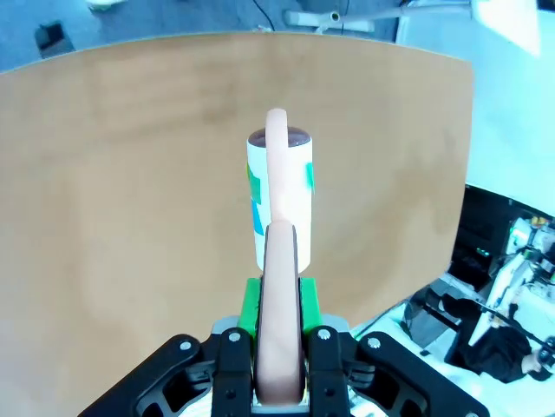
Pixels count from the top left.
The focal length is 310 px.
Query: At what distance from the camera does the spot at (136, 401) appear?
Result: around 7.0 centimetres
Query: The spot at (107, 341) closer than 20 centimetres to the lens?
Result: no
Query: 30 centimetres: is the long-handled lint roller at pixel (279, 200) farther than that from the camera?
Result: no
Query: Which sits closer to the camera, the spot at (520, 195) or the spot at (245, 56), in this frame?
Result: the spot at (245, 56)
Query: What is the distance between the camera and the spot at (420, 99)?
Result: around 53.3 centimetres
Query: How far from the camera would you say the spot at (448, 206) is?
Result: around 71.2 centimetres
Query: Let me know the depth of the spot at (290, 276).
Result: around 12.8 centimetres
